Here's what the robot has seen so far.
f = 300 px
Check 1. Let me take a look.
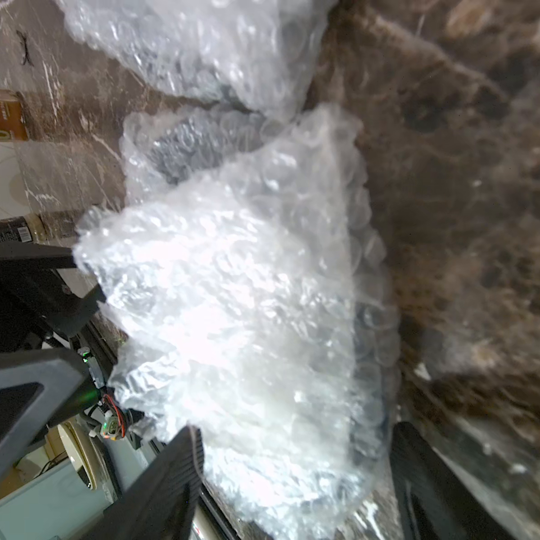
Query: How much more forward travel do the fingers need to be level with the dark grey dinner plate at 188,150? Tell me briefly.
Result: 1.9 inches more.
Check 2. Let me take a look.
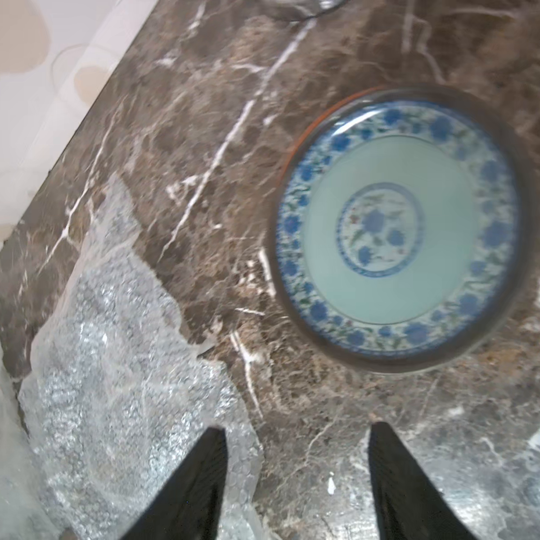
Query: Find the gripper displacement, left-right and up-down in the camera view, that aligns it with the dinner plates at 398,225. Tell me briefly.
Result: Adjust 2.3 inches to the right and 1.2 inches up.
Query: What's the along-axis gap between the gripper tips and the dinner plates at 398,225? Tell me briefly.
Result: 4.2 inches forward.
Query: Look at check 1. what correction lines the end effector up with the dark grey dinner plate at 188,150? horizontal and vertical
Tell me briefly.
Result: 1.5 inches to the left and 3.0 inches up.
